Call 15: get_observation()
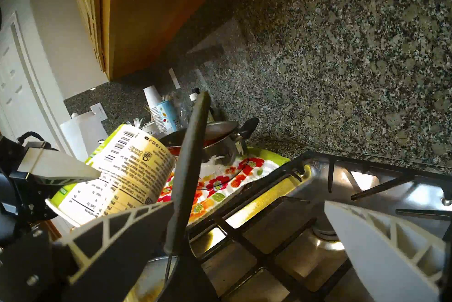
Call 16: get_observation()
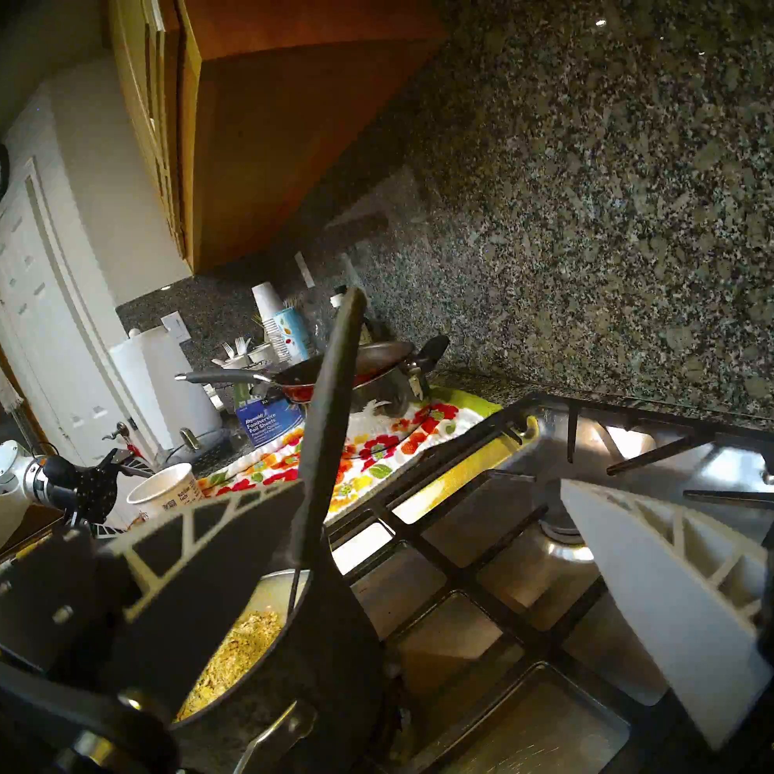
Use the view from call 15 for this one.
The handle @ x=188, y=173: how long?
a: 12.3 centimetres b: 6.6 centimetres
a
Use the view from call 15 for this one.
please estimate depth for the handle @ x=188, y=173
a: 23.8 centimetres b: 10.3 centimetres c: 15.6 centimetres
c
